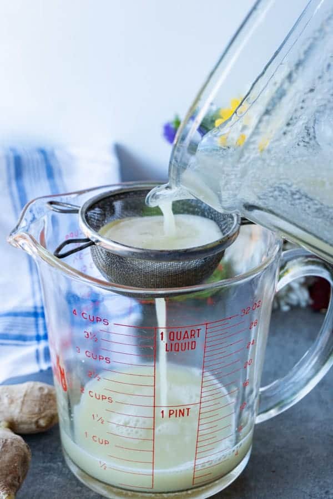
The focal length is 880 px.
Question: What depth would a depth sensor at the camera report for the juice pooled in measuring cup, in millimetres? Digits only.
Answer: 549

Question: What depth does the camera see the measuring cup spout at, in millimetres? Digits only.
Answer: 553

Question: How far is the strainer metal rim from where the picture was taken, in millimetres? Digits only.
Answer: 525

Question: depth of the fine mesh strainer
In millimetres, please. Digits only.
Answer: 529

